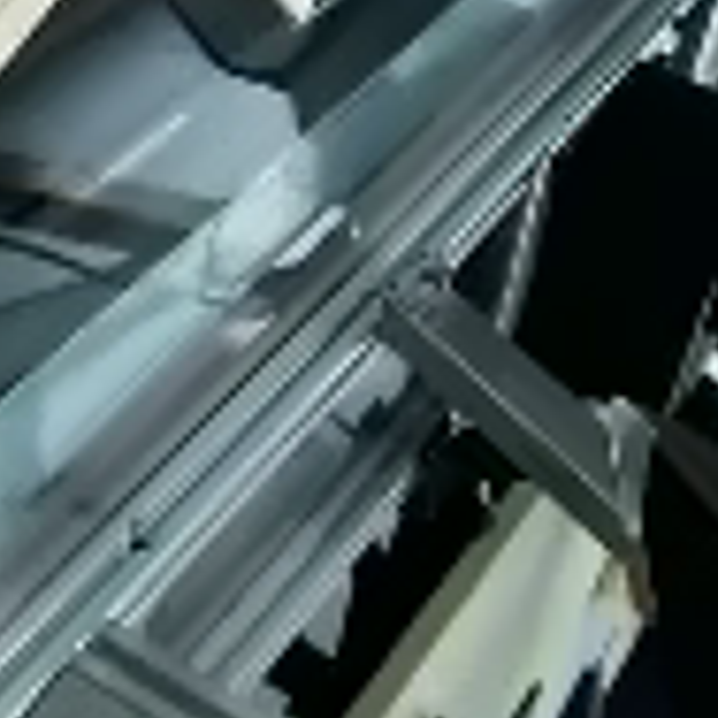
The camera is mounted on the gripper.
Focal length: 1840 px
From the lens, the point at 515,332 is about 30.5 inches away.
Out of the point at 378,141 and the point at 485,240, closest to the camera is the point at 378,141.
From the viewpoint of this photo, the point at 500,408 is 22.9 inches away.
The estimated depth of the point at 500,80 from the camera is 26.1 inches.
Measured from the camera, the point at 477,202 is 25.6 inches away.
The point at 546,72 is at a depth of 27.3 inches.
